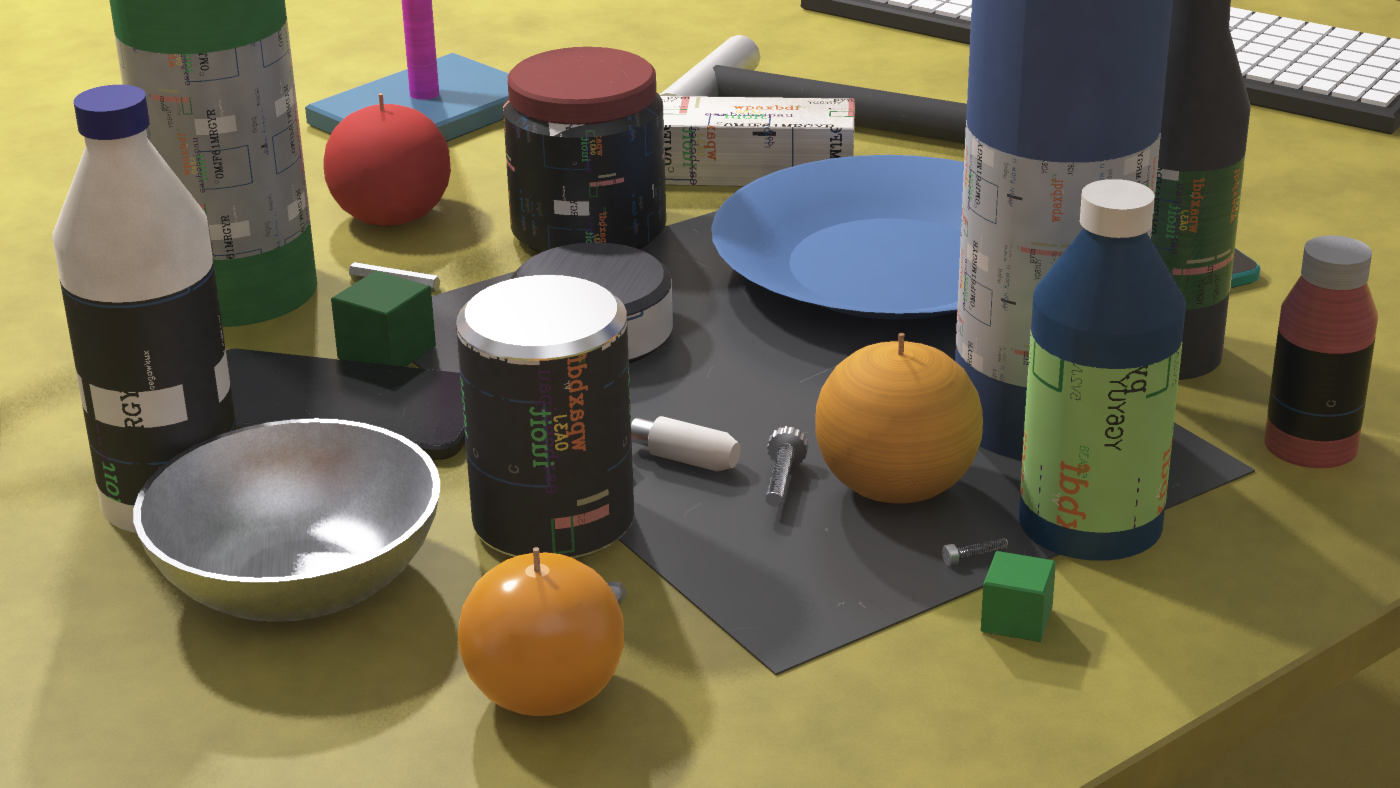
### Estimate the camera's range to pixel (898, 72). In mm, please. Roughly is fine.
1492 millimeters

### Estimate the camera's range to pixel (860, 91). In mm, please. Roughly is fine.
1398 millimeters

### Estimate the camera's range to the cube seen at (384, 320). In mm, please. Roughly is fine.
1123 millimeters

